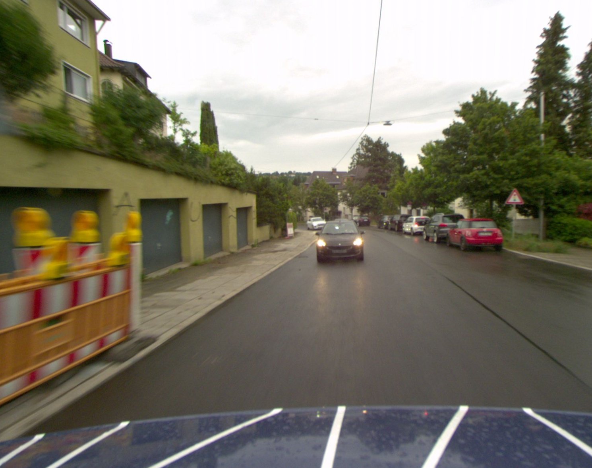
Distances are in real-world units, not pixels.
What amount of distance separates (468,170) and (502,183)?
6.82 ft

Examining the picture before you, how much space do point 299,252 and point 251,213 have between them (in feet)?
12.8

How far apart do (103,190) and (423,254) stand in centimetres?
1118

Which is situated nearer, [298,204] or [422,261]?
[422,261]

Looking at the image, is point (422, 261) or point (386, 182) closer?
point (422, 261)

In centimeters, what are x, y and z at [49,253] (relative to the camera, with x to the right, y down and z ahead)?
(-453, 34, 745)

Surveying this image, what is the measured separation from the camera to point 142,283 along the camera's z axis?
9588mm

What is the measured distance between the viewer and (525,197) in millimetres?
16688

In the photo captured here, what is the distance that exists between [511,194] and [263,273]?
14186mm

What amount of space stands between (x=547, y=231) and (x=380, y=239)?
9884 millimetres

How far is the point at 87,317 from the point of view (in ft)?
13.0

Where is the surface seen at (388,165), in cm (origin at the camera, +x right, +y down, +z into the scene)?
(1611, -1165, 5995)

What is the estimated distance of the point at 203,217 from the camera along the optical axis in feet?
47.1

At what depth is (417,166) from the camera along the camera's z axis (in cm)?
3706

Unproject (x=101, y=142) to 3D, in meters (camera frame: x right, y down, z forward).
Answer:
(-4.03, -1.93, 8.22)

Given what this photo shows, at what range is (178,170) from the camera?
11.6 metres

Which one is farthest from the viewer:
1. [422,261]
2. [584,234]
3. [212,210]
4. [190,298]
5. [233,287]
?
[584,234]

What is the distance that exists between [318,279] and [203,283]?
2993mm

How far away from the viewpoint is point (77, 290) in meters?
3.86

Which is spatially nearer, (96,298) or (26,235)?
(96,298)

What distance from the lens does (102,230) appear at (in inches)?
341

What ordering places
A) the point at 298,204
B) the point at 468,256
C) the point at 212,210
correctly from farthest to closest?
the point at 298,204 → the point at 212,210 → the point at 468,256

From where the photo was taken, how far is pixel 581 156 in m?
19.5
